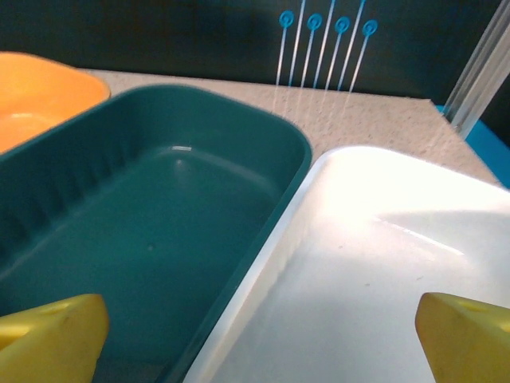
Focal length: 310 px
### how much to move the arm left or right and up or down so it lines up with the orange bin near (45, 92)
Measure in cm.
left: 21 cm; up: 3 cm

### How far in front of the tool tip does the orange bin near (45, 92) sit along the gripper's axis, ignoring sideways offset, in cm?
25 cm

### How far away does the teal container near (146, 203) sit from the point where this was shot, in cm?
25 cm

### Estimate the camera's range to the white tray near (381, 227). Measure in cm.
26 cm

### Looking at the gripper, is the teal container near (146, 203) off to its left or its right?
left

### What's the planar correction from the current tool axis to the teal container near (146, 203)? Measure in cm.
left: 9 cm; down: 5 cm

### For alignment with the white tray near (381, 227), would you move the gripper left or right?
right

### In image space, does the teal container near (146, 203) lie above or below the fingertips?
above

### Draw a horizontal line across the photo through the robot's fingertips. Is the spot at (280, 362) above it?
no

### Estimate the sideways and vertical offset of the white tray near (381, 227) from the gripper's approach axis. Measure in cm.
right: 10 cm; down: 7 cm

